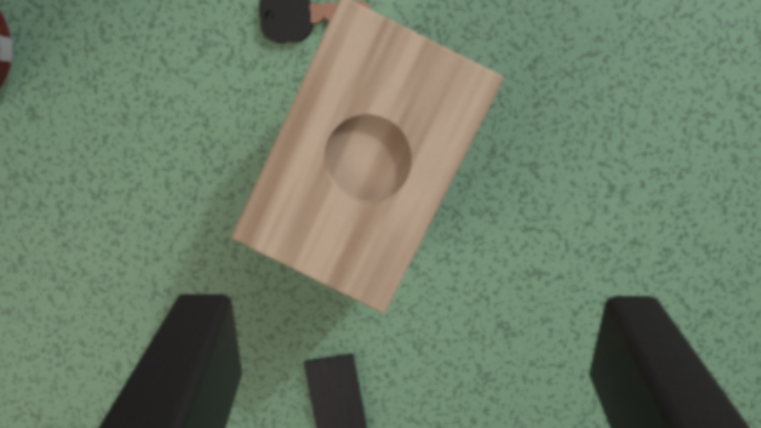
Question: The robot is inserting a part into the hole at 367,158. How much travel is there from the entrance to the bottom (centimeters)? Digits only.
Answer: 0.6

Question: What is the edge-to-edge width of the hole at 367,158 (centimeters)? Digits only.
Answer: 2.5

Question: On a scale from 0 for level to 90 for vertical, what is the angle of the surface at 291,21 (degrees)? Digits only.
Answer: 0

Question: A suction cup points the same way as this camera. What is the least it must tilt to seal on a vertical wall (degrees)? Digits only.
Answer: 80

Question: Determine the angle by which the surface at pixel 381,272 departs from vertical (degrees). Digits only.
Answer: 90

